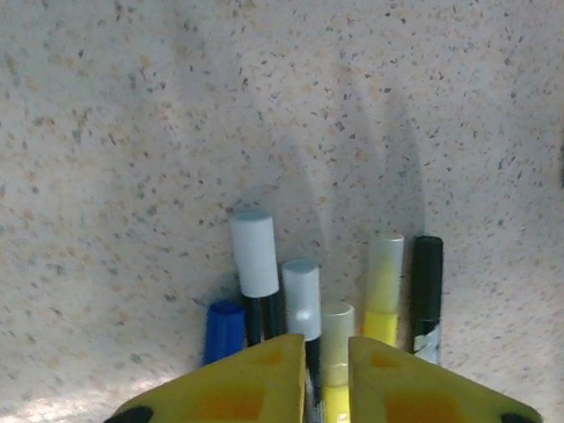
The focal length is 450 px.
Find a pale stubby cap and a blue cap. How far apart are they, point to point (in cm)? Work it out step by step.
Pale stubby cap: at (253, 231), depth ~ 17.1 cm
Blue cap: at (224, 323), depth ~ 17.0 cm
Difference in the image plane ~ 3.7 cm
Depth difference = 17.1 - 17.0 = 0.1 cm
Straight-line distance = sqrt(difference in the image plane**2 + depth difference**2) = sqrt(3.7**2 + 0.1**2) = 3.7 cm
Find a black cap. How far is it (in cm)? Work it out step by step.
Location: (427, 259)
Opposite edges: (427, 235), (427, 318)
Size in pixels = 318 - 235 = 83 px
Real size ~ 3.9 cm
Depth = focal length * real size / size in pixels = 450 * 3.9 / 83 = 21.1 cm
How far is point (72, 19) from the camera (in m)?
0.146
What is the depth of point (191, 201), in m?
0.172
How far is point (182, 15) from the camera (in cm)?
16.0
